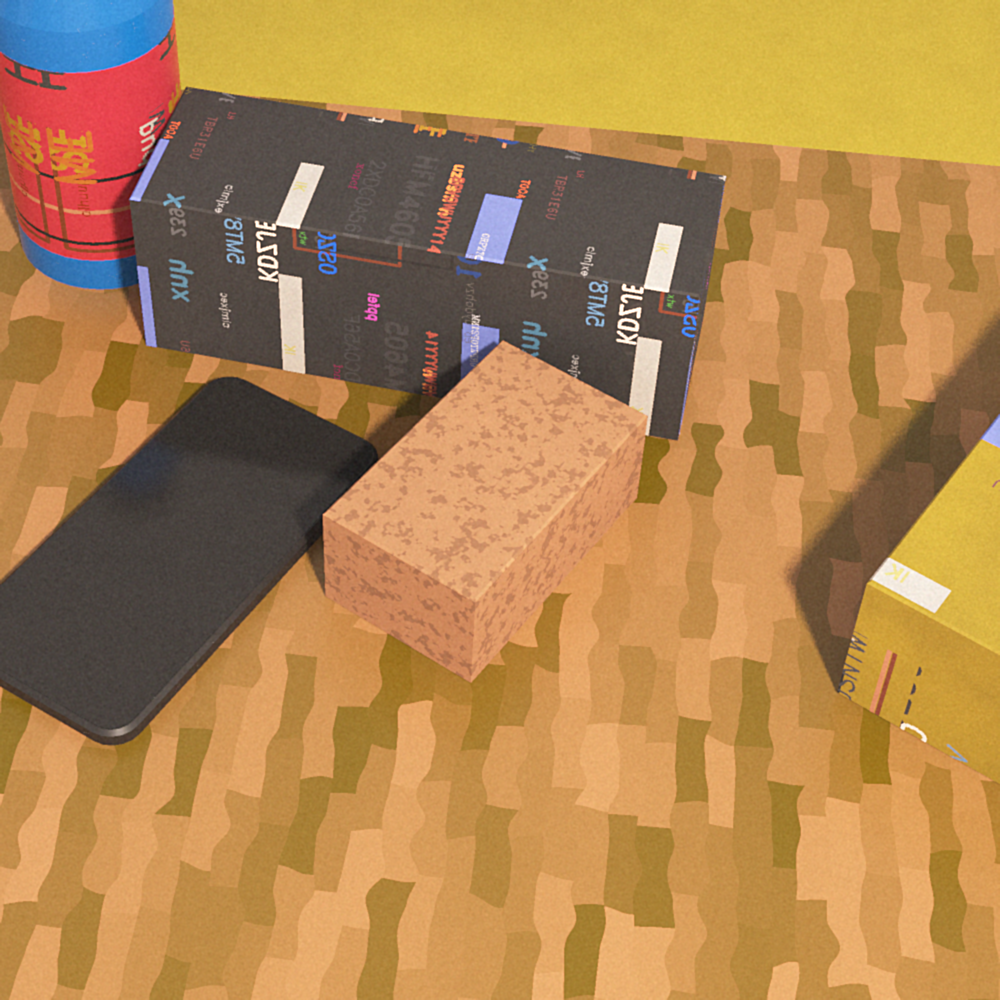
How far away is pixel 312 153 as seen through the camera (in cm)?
75.8

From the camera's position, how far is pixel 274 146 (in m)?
0.759

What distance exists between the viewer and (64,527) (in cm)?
72.2

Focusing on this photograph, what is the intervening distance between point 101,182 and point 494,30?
1599 millimetres

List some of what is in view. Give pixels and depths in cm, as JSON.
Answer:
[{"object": "phone", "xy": [171, 557], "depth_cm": 71.5}]

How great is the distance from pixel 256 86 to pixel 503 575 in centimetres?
164.7

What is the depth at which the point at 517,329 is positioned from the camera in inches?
29.37

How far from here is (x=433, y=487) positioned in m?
0.693

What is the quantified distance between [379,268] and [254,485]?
0.088 metres

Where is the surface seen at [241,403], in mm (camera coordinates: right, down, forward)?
(-94, -35, 764)

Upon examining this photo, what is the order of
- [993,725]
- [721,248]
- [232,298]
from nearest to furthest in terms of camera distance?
[993,725], [232,298], [721,248]

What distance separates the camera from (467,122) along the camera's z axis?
889mm

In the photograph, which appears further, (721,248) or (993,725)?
(721,248)

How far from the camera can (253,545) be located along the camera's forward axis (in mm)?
720

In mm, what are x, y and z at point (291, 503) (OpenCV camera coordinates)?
(-73, 1, 733)

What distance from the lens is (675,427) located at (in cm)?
76.6

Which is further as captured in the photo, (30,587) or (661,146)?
(661,146)

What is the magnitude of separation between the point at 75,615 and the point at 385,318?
0.509 feet
